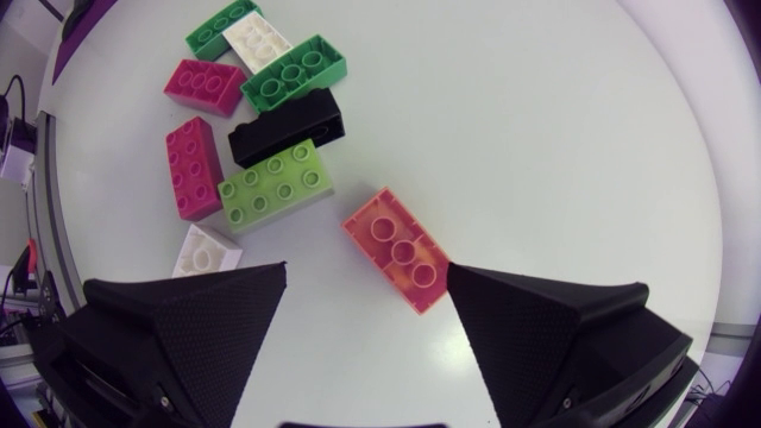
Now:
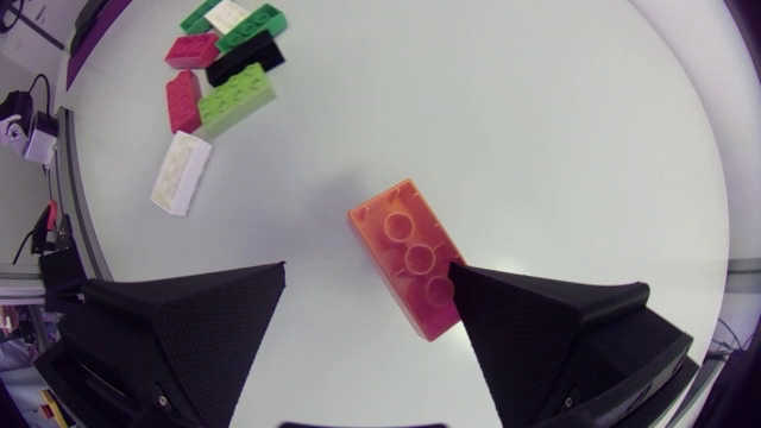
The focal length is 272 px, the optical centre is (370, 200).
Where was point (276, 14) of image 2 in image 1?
[336, 60]
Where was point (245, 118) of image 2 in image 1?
[289, 215]
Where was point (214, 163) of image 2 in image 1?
hidden
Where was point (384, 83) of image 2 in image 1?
[475, 194]
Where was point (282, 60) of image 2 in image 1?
[342, 134]
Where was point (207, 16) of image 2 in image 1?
[226, 33]
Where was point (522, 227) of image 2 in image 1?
hidden
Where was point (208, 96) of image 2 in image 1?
[235, 180]
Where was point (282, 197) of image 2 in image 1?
[346, 330]
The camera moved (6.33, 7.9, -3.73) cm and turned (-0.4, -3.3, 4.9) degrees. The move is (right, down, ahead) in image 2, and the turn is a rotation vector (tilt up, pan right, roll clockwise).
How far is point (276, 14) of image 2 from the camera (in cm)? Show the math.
In image 1: (336, 60)
Lens distortion: too large to triangulate
Depth ≈ 19.4 cm
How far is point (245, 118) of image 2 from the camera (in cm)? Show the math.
In image 1: (289, 215)
Lens distortion: too large to triangulate
Depth ≈ 19.9 cm
